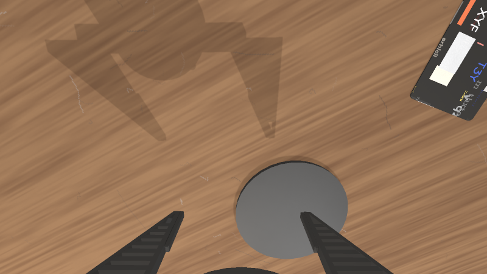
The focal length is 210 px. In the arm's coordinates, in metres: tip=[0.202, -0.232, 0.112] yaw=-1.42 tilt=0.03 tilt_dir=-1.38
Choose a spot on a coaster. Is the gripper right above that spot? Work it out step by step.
Coaster: at (283, 204)
Going straight down, the gripper lands at: (241, 184)
Gap right in the picture ~ 0.033 m
Gap up in the picture ~ -0.017 m
Picture right, in the arm's axes = (cos(yaw), sin(yaw)) = (cos(-1.42), sin(-1.42)) = (0.150, -0.989)
Picture up, in the arm's axes = (-sin(yaw), cos(yaw)) = (0.989, 0.150)
Move = gap right * picture right + gap up * picture up = 0.033 * (0.150, -0.989) + (-0.017) * (0.989, 0.150) = (-0.012, -0.035) m
Target = tip + move = (0.202, -0.232) + (-0.012, -0.035) = (0.190, -0.267) m
Distance to move = sqrt((-0.012)**2 + (-0.035)**2) = 0.037 m
Lined up (within 0.02 m)? 0.037 >= 0.02, so no
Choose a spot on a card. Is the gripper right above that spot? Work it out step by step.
Card: at (465, 61)
Going straight down, the gripper lands at: (241, 184)
Gap right in the picture ~ 0.149 m
Gap up in the picture ~ 0.092 m
Picture right, in the arm's axes = (cos(yaw), sin(yaw)) = (cos(-1.42), sin(-1.42)) = (0.150, -0.989)
Picture up, in the arm's axes = (-sin(yaw), cos(yaw)) = (0.989, 0.150)
Move = gap right * picture right + gap up * picture up = 0.149 * (0.150, -0.989) + 0.092 * (0.989, 0.150) = (0.113, -0.134) m
Target = tip + move = (0.202, -0.232) + (0.113, -0.134) = (0.315, -0.366) m
Distance to move = sqrt(0.113**2 + (-0.134)**2) = 0.175 m
Lined up (within 0.02 m)? 0.175 >= 0.02, so no
